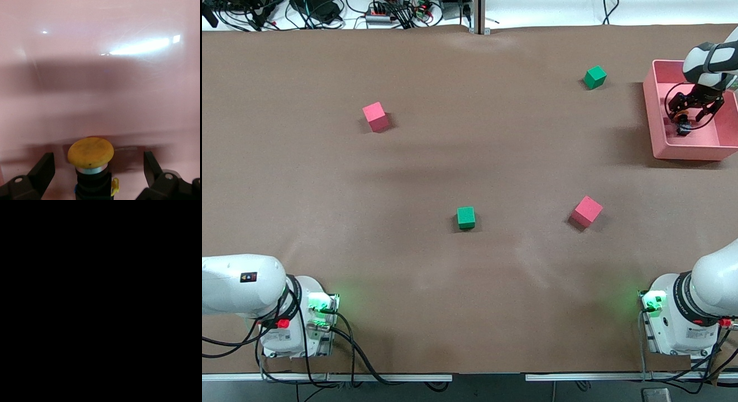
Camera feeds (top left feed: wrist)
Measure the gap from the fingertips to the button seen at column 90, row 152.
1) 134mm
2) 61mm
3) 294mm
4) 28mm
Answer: 4
